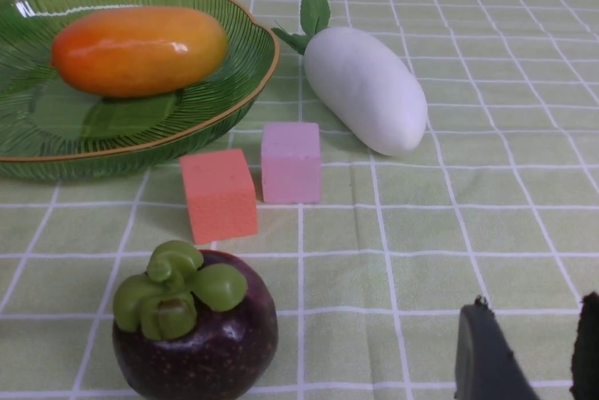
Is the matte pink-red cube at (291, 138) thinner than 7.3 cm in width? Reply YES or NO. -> YES.
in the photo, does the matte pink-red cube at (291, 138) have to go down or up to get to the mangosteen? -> down
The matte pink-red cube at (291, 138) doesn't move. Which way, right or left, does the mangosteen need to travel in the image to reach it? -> right
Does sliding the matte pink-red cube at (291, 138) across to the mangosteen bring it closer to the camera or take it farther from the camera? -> closer
